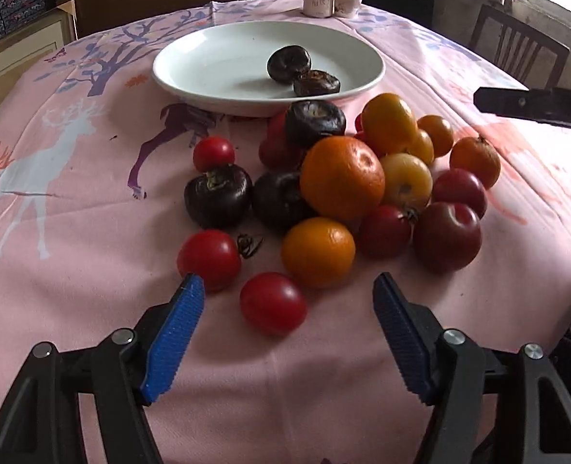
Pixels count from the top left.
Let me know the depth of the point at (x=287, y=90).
279 millimetres.
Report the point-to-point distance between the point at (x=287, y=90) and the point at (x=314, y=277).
217 millimetres.
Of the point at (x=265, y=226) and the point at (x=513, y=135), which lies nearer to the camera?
The point at (x=265, y=226).
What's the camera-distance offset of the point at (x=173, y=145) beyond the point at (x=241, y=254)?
75 millimetres.
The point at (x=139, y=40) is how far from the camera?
423 millimetres.
